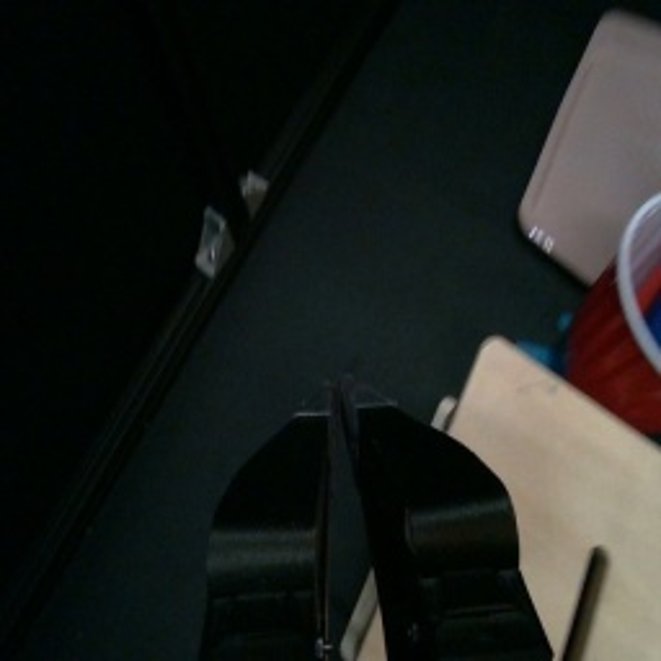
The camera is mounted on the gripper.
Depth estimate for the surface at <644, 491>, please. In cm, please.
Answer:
Roughly 18.5 cm from the viewpoint.
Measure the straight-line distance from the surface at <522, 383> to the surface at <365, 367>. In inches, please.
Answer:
5.3 in or so.
